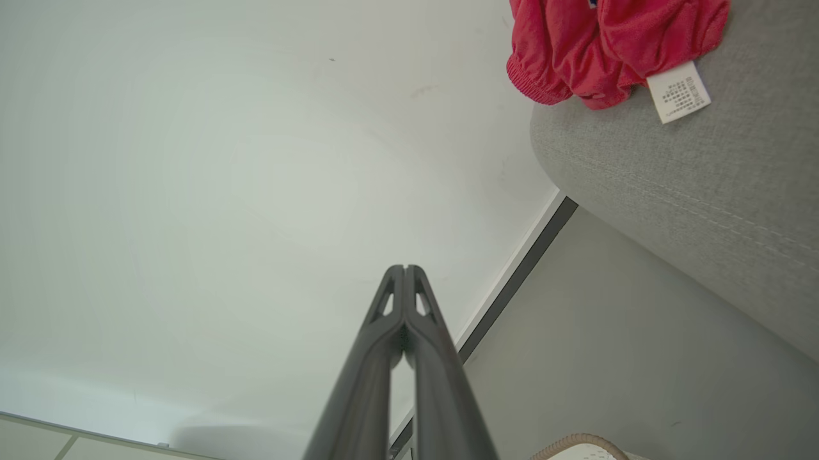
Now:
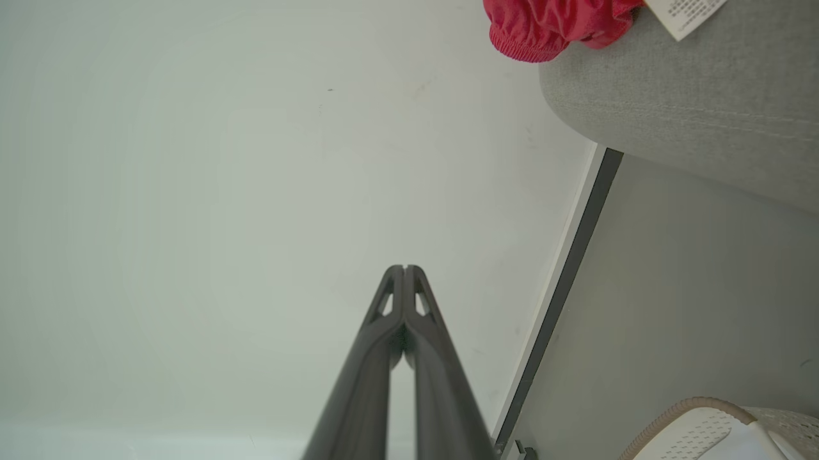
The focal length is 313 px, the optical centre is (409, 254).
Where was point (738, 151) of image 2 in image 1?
[680, 229]
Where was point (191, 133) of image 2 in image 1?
[166, 49]
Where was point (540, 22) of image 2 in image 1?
[555, 68]
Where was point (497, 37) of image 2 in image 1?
[513, 68]
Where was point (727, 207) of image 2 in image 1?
[646, 278]
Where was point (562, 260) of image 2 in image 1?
[499, 288]
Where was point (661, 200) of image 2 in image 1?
[595, 258]
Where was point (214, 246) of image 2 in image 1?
[154, 178]
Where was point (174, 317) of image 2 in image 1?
[81, 243]
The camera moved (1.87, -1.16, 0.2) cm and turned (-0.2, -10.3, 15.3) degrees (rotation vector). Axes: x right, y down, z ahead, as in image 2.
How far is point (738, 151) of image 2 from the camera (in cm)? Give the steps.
Same point in image 1: (680, 229)
Lens distortion: too large to triangulate
Depth ≈ 16.5 cm
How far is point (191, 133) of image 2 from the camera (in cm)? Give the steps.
Same point in image 1: (166, 49)
Lens distortion: too large to triangulate
Depth ≈ 56.4 cm
